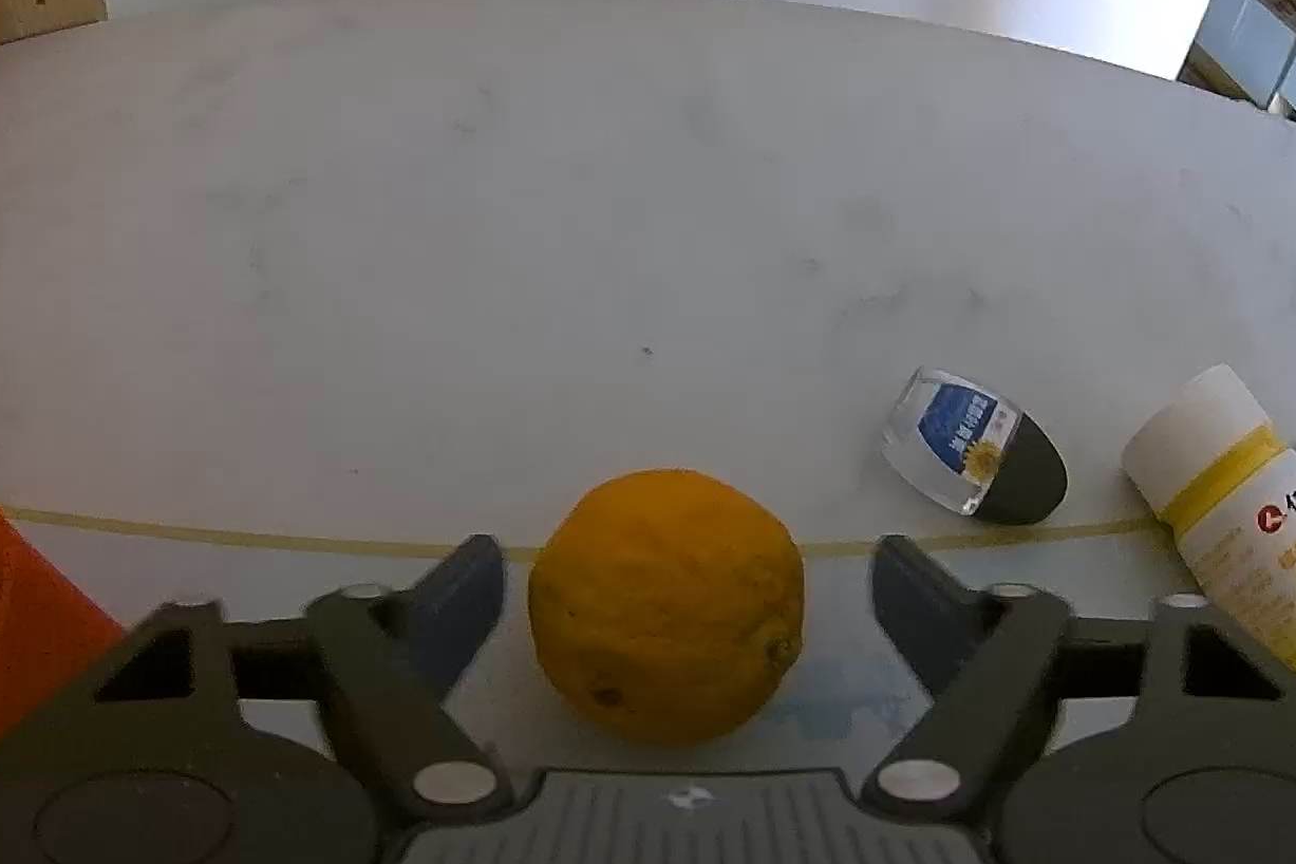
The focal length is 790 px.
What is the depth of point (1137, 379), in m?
0.239
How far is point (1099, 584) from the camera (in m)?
0.189
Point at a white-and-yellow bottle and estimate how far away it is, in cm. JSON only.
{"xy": [1262, 536], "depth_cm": 15.9}
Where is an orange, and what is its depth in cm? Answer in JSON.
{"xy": [663, 598], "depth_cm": 12.6}
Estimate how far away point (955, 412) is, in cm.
20.2
